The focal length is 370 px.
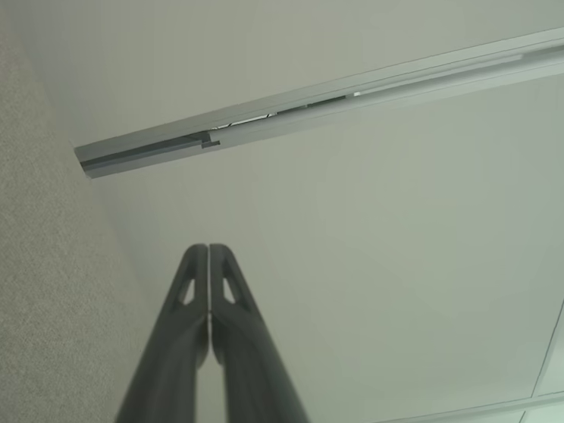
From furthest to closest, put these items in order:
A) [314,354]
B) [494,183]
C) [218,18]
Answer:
1. [314,354]
2. [494,183]
3. [218,18]

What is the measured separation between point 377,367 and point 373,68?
804 mm

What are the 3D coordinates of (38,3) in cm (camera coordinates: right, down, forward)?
(-35.4, -30.8, 49.7)

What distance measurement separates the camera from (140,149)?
66.3cm

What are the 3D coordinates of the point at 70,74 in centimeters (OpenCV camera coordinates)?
(-33.6, -22.2, 55.5)

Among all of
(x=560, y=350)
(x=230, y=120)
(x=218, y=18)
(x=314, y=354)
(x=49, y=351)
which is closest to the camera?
(x=49, y=351)

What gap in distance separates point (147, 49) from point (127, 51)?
31mm

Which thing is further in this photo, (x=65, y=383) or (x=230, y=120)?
(x=230, y=120)

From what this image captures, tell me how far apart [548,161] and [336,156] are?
431 millimetres

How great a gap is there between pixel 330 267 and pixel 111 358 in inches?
24.31

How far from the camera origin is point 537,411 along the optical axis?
1.336 meters

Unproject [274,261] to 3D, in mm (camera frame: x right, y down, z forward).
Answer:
(-17, 109, 833)

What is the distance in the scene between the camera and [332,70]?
0.646 metres

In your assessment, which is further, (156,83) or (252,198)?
(252,198)

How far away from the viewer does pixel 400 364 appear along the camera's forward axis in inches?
42.95

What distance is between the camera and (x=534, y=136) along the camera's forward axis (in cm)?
79.3

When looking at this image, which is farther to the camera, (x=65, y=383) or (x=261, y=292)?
(x=261, y=292)

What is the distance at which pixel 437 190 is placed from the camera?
2.677ft

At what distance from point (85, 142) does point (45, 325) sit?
48.1 centimetres

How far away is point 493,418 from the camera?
4.293 feet

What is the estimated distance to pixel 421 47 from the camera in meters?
0.658

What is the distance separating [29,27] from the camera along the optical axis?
0.508 meters

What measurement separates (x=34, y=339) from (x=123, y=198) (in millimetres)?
519
